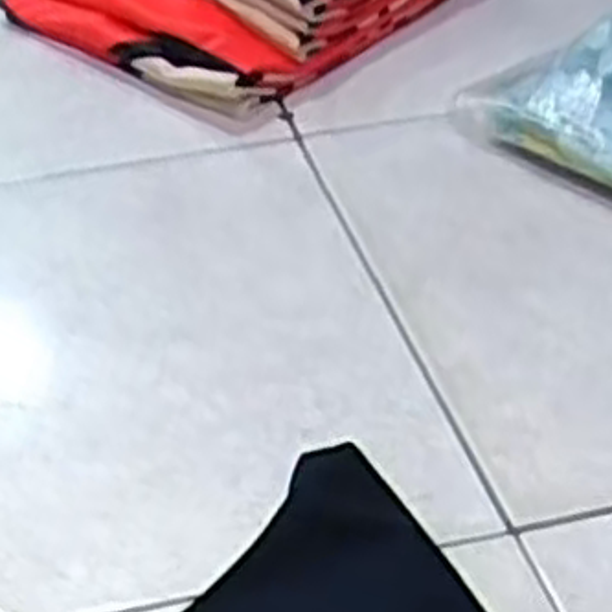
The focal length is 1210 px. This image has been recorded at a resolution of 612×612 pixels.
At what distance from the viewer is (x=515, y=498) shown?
657 millimetres

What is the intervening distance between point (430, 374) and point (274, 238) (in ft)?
0.495

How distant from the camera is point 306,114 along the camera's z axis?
0.916 metres

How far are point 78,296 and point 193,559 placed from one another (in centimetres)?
22.6

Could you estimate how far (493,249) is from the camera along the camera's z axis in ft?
2.669

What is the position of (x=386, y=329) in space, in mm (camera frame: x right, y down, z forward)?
(50, 15, 758)

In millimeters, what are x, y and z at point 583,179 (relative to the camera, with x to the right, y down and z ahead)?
(189, -86, 857)

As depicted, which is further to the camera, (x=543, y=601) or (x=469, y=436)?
(x=469, y=436)

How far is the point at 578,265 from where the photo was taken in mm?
797

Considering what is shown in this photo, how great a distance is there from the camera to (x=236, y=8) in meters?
0.950

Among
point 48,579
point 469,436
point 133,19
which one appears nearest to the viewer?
point 48,579

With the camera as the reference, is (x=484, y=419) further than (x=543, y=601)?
Yes

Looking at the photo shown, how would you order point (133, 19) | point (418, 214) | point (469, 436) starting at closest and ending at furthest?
point (469, 436) < point (418, 214) < point (133, 19)

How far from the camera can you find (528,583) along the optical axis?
24.31 inches

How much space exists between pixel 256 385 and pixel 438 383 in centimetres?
10.8

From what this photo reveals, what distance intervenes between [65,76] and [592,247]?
434 mm

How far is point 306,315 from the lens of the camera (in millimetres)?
765

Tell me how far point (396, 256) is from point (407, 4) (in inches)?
11.01

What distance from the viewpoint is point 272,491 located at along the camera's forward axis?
2.167 feet

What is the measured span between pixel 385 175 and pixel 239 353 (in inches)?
8.43

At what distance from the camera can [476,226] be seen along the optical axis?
0.833m

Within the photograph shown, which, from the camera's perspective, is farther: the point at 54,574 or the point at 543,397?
the point at 543,397

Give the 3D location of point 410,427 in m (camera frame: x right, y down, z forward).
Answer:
(0.059, 0.069, 0.688)
